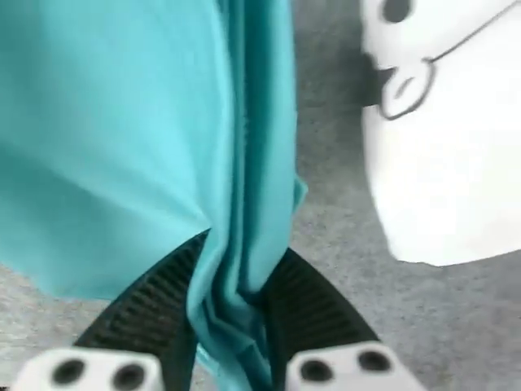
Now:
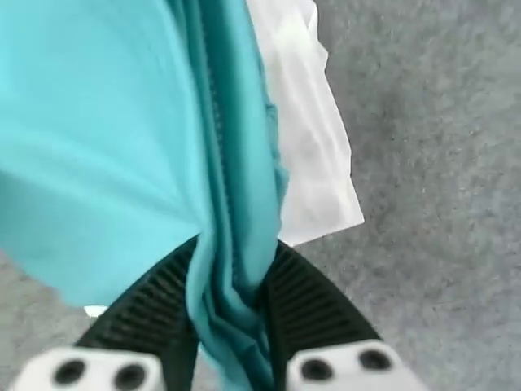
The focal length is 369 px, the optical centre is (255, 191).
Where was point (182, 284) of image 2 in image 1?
on the gripper
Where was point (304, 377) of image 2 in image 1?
on the gripper
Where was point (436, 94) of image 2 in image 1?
out of view
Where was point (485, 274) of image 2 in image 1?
out of view
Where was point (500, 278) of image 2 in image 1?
out of view
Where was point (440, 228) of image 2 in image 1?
out of view
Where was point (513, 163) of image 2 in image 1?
out of view
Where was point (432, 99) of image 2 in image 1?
out of view
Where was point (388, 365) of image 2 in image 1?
on the gripper
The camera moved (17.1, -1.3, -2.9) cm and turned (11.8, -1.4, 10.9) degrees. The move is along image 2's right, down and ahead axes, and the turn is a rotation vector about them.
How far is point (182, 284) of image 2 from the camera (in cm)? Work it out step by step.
Same point in image 1: it moves with the camera, so can't triangulate
Depth by eye: about 10.2 cm
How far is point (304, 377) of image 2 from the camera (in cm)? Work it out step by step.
Same point in image 1: it moves with the camera, so can't triangulate
Depth by eye: about 7.4 cm
